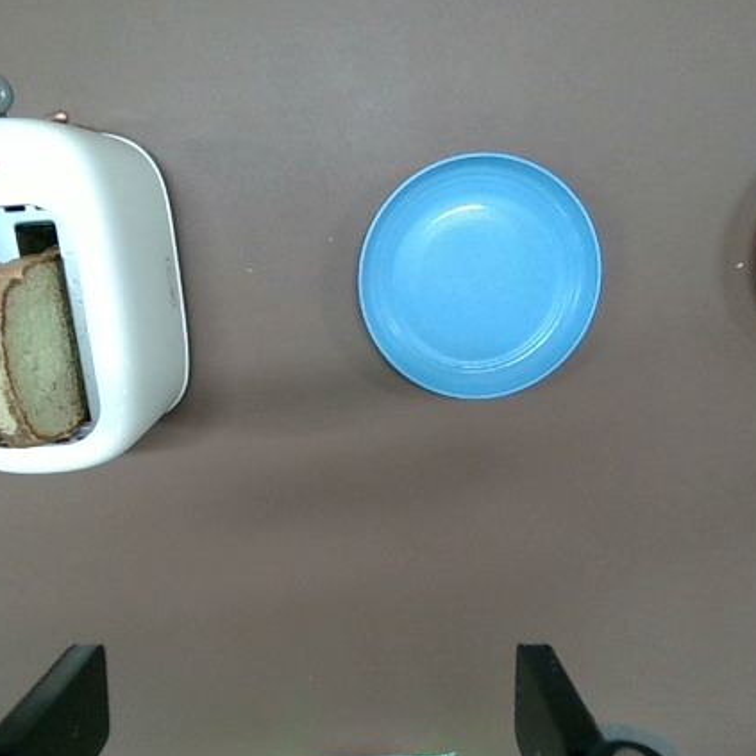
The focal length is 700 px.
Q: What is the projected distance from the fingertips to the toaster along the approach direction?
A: approx. 10.2 in
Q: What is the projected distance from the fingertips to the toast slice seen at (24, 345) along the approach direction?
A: approx. 9.2 in
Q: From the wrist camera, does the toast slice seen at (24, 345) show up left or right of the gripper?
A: left
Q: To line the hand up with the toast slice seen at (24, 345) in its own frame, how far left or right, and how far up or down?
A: 7.0 in to the left / 2.8 in up
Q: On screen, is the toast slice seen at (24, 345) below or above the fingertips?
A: above
